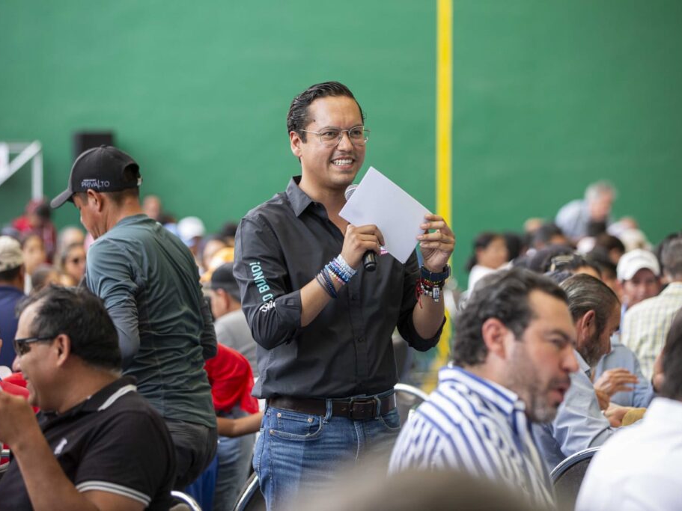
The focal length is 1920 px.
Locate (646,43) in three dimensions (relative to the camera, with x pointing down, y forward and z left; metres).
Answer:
(-2.79, 25.36, -4.03)

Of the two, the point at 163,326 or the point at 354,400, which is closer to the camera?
the point at 354,400

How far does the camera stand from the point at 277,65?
25.1 m

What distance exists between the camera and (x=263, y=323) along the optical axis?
16.7 ft

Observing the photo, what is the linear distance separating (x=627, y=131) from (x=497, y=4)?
2439 millimetres

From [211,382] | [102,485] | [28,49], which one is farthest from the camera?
[28,49]

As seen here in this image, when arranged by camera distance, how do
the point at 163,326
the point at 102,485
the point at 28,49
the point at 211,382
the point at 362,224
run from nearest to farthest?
the point at 102,485 → the point at 362,224 → the point at 163,326 → the point at 211,382 → the point at 28,49

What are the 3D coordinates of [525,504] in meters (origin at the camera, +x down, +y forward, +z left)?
(0.27, 2.05, -0.20)

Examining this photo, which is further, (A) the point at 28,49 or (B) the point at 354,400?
(A) the point at 28,49

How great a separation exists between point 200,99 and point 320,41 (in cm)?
174

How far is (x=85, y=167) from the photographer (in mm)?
6543

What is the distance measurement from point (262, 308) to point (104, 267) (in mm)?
1139

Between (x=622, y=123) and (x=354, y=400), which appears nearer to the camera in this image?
(x=354, y=400)

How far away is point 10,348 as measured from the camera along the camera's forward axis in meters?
8.37

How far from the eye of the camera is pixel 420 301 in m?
5.47

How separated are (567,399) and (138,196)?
175 centimetres

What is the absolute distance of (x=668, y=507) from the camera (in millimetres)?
3336

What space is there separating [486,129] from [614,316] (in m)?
18.4

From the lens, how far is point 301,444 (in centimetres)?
520

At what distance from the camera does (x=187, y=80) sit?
25062mm

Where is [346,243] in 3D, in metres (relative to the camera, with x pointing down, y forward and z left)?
(-0.03, 5.03, -0.02)

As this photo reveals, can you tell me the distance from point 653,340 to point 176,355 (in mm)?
3705

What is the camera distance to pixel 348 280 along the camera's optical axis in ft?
16.8
